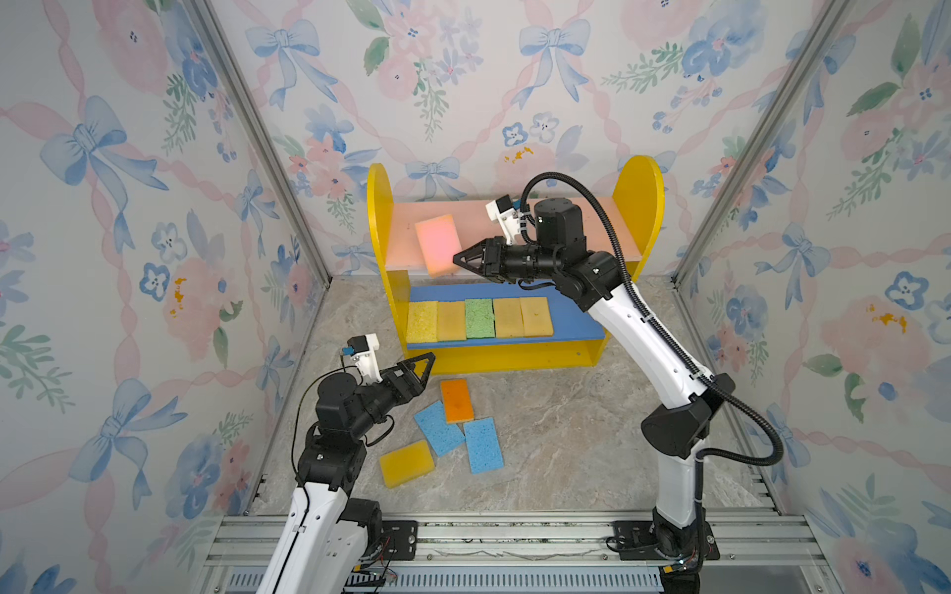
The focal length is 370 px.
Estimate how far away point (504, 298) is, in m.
0.97
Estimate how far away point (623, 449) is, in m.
0.88
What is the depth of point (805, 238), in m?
0.79
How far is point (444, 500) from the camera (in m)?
0.81
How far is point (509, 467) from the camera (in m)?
0.85
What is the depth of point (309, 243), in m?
1.12
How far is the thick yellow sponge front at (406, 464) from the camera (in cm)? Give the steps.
True size ≈ 11.9 cm
Edge pixels: (381, 472), (432, 455)
Apparent size = √((432 - 381)² + (472 - 455)²) = 54 px
Distance from the camera = focal length × true size / apparent size = 370 × 11.9 / 54 = 81.5 cm
